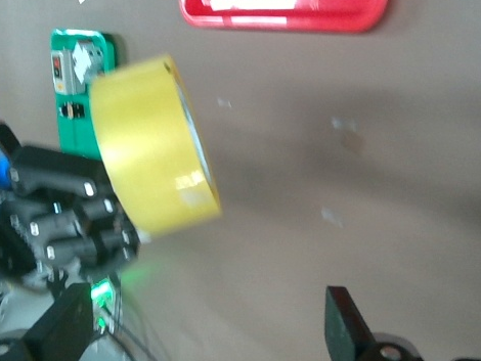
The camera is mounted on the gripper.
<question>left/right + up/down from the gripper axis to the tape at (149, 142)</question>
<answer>Left 4.3 centimetres and up 5.5 centimetres.</answer>
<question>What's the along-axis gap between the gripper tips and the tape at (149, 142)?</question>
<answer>8.6 centimetres.</answer>
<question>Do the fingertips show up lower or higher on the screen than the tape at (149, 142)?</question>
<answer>Lower.</answer>
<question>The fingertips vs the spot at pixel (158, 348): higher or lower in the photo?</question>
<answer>Higher.</answer>
